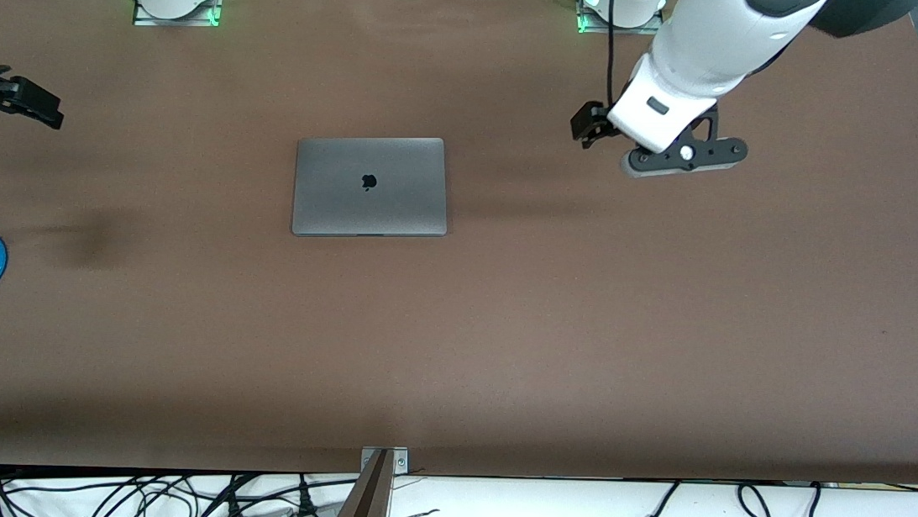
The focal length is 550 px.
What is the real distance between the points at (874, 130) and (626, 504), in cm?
95.0
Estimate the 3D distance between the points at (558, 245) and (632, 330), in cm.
20.7
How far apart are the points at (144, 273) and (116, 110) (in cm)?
37.5
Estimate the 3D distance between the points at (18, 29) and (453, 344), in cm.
119.5
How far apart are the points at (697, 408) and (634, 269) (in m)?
0.269
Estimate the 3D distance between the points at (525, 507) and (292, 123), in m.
0.857
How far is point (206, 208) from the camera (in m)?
1.109
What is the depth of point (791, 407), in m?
0.992
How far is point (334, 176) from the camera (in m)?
1.114
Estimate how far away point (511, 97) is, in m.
1.190
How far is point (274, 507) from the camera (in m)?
0.944
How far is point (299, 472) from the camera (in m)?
0.958
